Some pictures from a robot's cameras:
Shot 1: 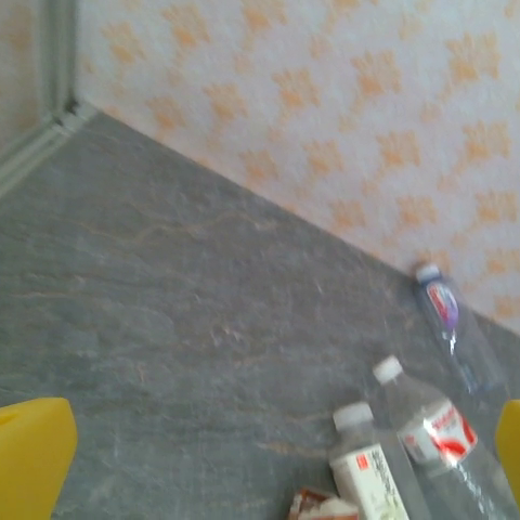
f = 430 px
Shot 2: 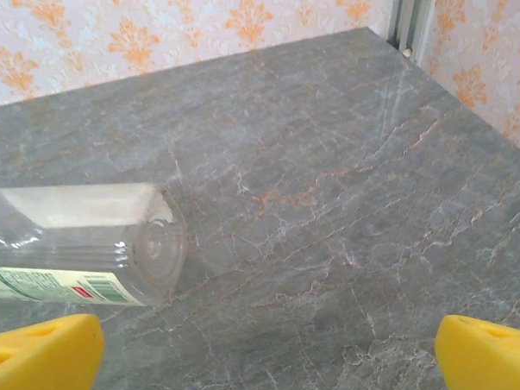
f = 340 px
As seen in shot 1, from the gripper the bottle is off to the right.
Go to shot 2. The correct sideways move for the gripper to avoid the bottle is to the right.
